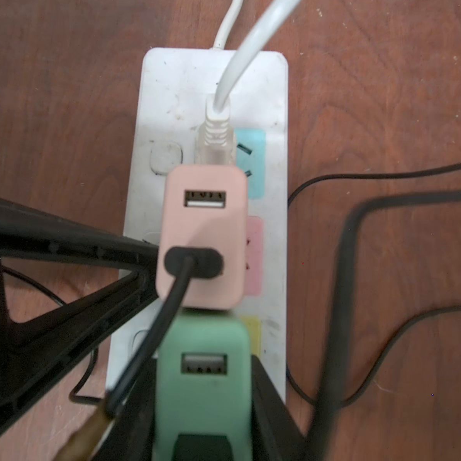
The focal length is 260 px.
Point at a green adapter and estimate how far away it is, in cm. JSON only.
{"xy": [198, 384], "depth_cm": 6.9}
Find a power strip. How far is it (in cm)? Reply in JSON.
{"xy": [180, 77], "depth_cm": 13.6}
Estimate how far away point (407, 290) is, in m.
0.14
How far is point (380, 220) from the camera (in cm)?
14.7
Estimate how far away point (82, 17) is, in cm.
17.8
